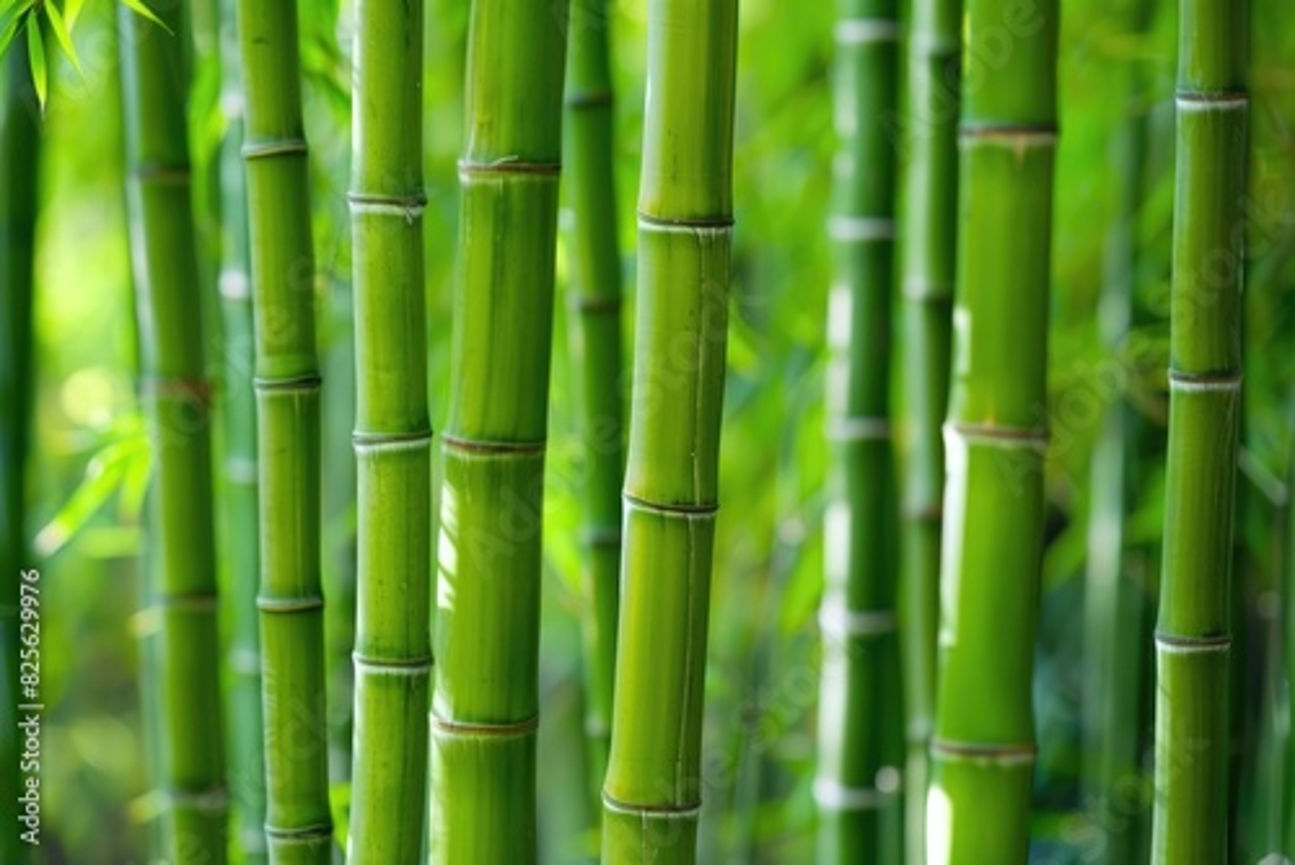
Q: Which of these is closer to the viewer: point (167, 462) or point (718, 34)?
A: Point (718, 34)
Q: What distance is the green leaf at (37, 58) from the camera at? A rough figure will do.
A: About 1.7 meters
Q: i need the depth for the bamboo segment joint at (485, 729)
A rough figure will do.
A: About 1.7 meters
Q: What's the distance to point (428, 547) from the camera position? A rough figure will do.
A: About 1.7 meters
